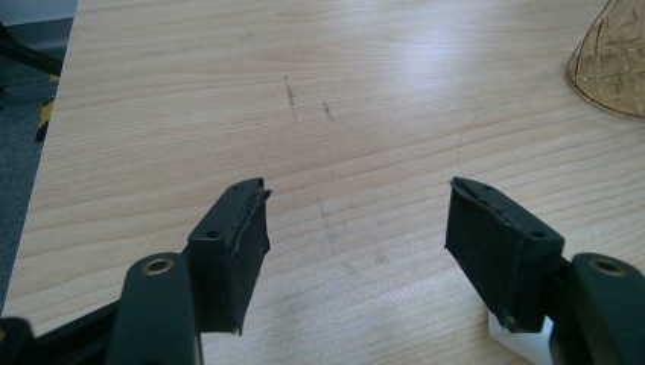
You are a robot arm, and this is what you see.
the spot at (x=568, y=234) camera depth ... 165 millimetres
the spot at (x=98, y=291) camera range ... 149 millimetres
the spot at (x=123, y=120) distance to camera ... 207 millimetres
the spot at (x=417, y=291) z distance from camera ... 149 millimetres
